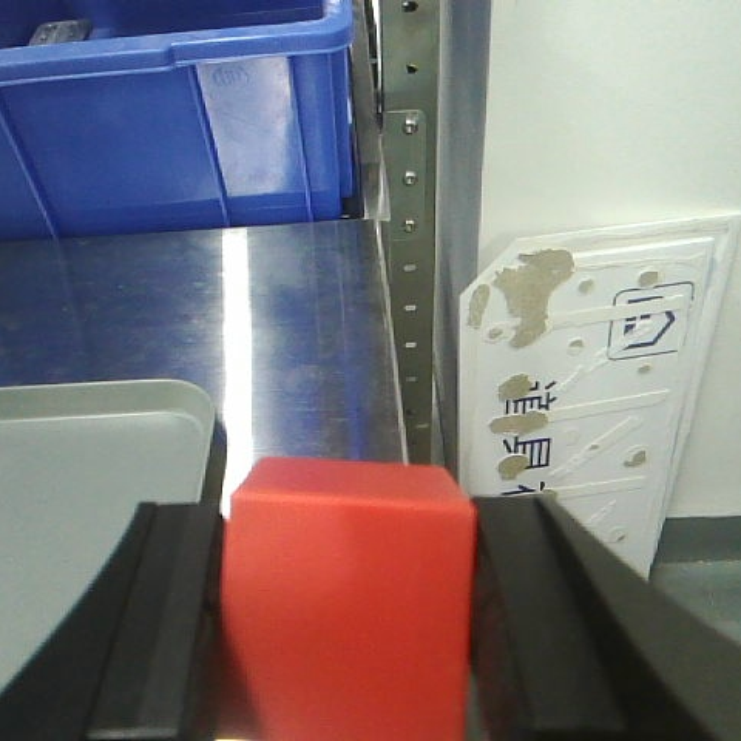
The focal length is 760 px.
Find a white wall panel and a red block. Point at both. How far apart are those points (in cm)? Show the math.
White wall panel: pixel (592, 386), depth: about 94.2 cm
Red block: pixel (348, 595), depth: about 9.5 cm
Offset across the image: about 30.4 cm
Depth offset = 94.2 - 9.5 = 84.7 cm
Straight-line distance = sqrt(offset across the image^2 + depth offset^2) = sqrt(30.4^2 + 84.7^2) = 90.0 cm
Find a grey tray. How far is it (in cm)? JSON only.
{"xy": [5, 510], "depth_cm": 38.8}
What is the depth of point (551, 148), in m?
0.79
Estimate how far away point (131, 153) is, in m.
0.60
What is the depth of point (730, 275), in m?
0.88
